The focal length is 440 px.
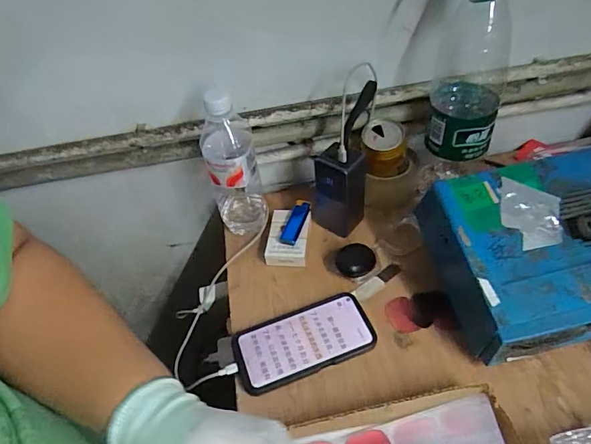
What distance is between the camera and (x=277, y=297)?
0.589 m

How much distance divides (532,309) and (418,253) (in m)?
0.199

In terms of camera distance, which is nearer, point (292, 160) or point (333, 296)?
point (333, 296)

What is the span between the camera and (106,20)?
48.1 cm

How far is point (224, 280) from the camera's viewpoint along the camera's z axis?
66.0 cm

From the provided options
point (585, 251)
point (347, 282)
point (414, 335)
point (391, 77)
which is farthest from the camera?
point (391, 77)

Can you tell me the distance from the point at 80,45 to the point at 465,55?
487mm

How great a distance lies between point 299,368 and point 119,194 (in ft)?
1.336

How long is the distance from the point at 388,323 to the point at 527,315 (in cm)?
16.3

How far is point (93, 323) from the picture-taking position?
0.334 m

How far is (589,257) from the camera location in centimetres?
46.7

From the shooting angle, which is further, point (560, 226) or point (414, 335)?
point (414, 335)

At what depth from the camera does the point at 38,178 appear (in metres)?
0.624

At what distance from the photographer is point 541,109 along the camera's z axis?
70.5 cm

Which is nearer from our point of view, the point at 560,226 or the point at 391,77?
the point at 560,226

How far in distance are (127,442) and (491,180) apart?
452 millimetres

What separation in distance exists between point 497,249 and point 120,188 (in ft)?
1.809

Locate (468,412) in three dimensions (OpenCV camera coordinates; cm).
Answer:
(17.7, 19.4, 44.8)

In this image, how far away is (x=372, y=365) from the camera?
510 millimetres

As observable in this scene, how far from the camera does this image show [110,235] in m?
0.764

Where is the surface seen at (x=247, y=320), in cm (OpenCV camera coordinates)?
(-6.3, 12.9, 57.6)

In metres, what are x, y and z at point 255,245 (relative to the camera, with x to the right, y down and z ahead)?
(-0.059, 0.034, 0.642)

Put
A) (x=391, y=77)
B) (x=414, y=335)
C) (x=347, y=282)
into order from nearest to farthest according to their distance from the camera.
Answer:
(x=414, y=335) → (x=347, y=282) → (x=391, y=77)
